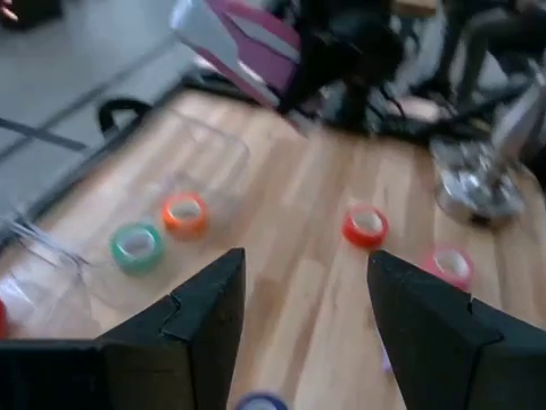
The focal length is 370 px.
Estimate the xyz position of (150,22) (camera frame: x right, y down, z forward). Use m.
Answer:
(-1.137, -1.697, 3.416)

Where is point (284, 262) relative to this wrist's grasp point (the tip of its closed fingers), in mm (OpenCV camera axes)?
(6, 58, 388)

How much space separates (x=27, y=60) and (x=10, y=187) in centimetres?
149.0

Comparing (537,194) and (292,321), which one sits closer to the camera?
(292,321)

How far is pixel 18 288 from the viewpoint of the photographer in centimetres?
44.1

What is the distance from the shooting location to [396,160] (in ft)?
2.246

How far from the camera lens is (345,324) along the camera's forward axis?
0.439 m

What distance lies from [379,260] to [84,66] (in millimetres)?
3160

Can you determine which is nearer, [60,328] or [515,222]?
[60,328]

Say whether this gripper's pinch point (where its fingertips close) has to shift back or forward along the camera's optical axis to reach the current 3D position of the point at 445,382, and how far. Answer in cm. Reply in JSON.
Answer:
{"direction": "back", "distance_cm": 4.2}

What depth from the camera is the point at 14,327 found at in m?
0.406

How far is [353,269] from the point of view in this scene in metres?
0.497

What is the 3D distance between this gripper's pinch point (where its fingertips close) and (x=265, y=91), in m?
0.259

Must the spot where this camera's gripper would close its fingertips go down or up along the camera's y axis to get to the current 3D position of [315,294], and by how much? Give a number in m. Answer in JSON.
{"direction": "down", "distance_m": 0.093}

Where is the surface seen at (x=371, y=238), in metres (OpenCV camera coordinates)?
(0.137, 0.047, 0.513)

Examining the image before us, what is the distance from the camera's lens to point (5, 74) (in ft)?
8.445

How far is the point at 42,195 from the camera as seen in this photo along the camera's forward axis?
538 millimetres

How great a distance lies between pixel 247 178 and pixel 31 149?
189.2 cm

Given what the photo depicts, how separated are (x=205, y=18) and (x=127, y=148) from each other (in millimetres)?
412

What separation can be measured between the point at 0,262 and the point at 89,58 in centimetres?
283.9

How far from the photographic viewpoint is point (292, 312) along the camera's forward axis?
44.4 centimetres

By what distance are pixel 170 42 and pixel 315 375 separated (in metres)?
3.261

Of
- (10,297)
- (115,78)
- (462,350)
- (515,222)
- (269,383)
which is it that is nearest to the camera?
(462,350)

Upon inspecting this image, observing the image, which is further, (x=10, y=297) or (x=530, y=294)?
(x=530, y=294)

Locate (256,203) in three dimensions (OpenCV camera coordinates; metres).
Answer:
(-0.026, -0.003, 0.575)

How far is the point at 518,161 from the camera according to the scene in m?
0.523

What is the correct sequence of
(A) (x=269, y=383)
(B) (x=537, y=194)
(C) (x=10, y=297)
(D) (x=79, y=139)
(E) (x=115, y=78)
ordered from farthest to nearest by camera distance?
(E) (x=115, y=78)
(D) (x=79, y=139)
(B) (x=537, y=194)
(C) (x=10, y=297)
(A) (x=269, y=383)
